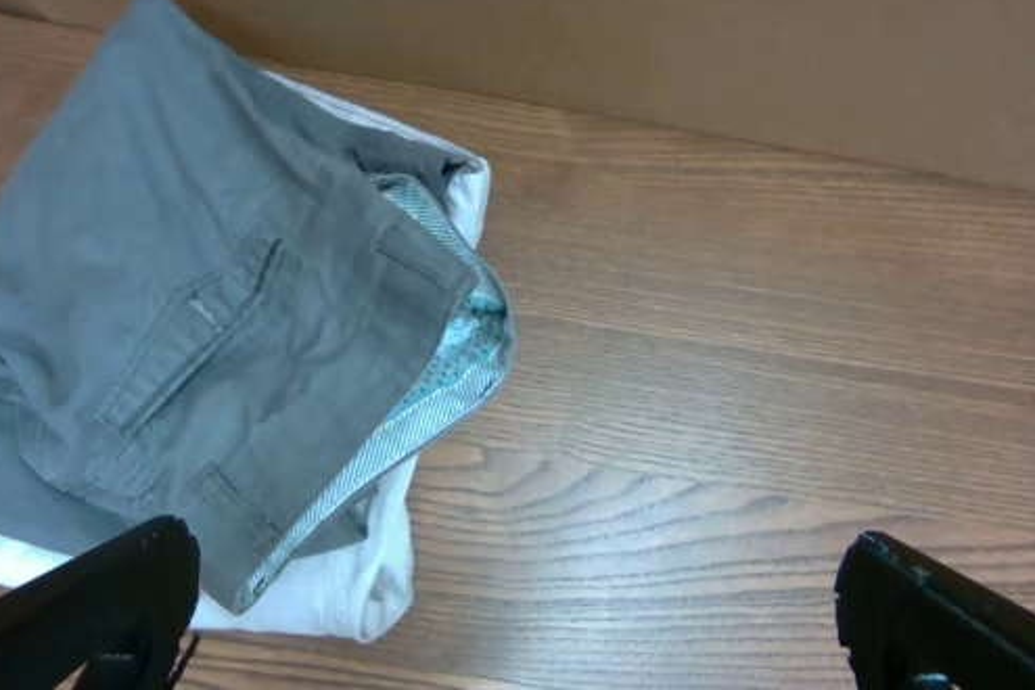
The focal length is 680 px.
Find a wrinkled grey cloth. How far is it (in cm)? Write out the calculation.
Pixel: (197, 310)
Edges: (49, 547), (364, 127)
Apparent size = sqrt((364 - 49)^2 + (547 - 127)^2) = 525 px
True size: about 27.3 cm
Distance from the camera = focal length * true size / apparent size = 680 * 27.3 / 525 = 35.4 cm
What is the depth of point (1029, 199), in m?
0.511
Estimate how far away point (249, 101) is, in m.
0.346
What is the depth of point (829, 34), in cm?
39.2
